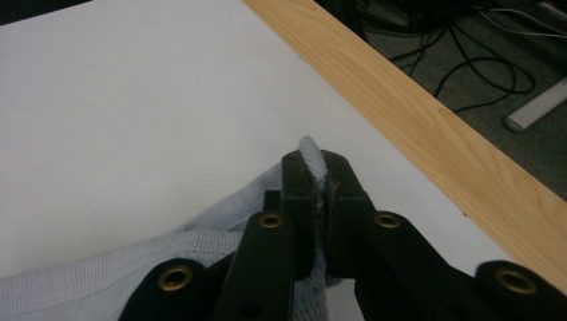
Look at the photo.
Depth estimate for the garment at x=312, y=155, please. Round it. It's 11 cm away.
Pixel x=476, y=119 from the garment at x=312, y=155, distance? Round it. Just about 128 cm.
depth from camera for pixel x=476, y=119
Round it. I'd say 114 cm.
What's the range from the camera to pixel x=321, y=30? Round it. Looks like 35 cm.
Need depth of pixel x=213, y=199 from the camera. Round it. 21 cm, roughly.
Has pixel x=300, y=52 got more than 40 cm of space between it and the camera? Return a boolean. false
